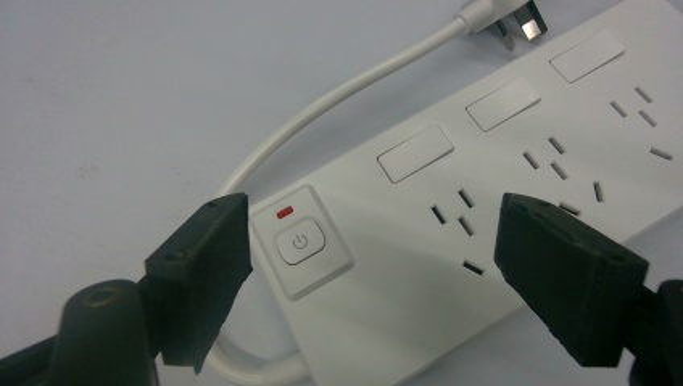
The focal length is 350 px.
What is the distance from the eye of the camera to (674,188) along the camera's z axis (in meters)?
0.131

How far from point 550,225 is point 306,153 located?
12.1cm

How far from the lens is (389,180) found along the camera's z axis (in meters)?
0.141

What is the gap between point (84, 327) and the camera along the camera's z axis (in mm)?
56

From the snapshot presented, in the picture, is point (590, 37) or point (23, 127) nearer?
point (590, 37)

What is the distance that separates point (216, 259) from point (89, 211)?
14.2 cm

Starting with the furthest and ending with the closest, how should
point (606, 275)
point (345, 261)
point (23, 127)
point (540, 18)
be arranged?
point (23, 127) > point (540, 18) > point (345, 261) > point (606, 275)

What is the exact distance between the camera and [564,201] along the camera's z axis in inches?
5.23

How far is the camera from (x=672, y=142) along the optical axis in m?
0.136

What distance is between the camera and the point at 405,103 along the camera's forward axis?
0.590 feet

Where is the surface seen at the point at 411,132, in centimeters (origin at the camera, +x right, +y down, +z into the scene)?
(3.0, -2.5, 14.7)

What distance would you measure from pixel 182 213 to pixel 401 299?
0.113 meters

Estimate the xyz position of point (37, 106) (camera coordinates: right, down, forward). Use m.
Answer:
(-0.174, -0.049, 0.200)

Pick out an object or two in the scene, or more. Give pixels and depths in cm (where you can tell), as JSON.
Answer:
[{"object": "white power strip", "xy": [498, 161], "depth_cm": 14.0}, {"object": "white cable", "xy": [321, 105]}, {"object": "power button", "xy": [298, 242], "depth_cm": 13.5}]

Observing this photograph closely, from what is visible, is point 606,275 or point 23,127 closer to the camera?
point 606,275

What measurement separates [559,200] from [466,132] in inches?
1.72

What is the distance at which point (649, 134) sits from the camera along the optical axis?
137 millimetres

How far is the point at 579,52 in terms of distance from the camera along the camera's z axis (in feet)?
0.491
